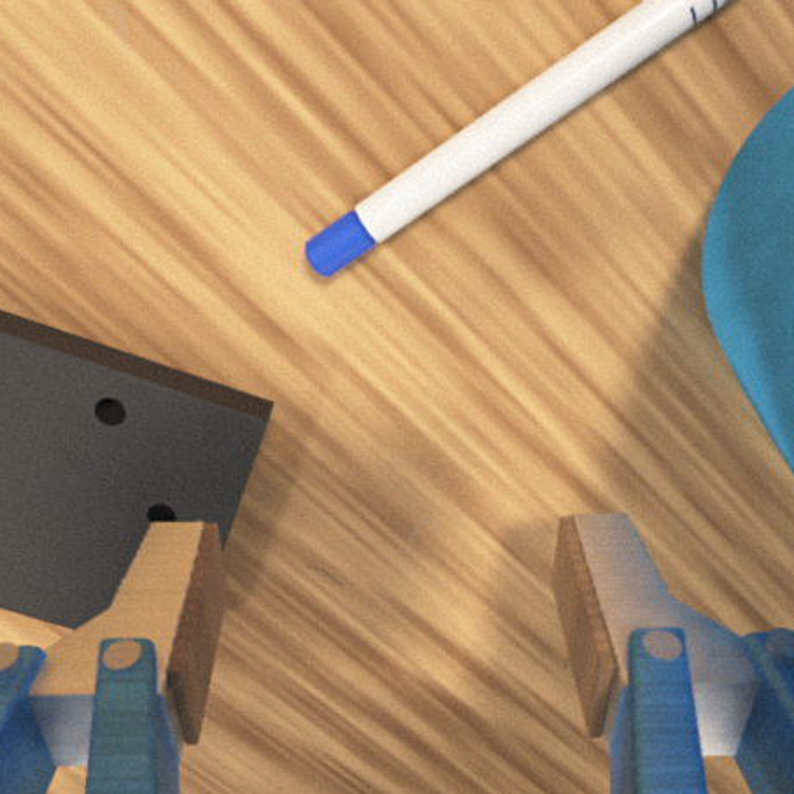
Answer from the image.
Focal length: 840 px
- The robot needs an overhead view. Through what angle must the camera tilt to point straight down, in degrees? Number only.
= 23
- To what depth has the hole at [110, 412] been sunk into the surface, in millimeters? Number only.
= 7
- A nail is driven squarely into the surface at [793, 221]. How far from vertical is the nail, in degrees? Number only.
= 85
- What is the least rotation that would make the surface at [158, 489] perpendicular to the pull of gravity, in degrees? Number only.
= 0
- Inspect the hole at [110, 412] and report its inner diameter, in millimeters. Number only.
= 5
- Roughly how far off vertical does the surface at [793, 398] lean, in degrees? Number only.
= 5
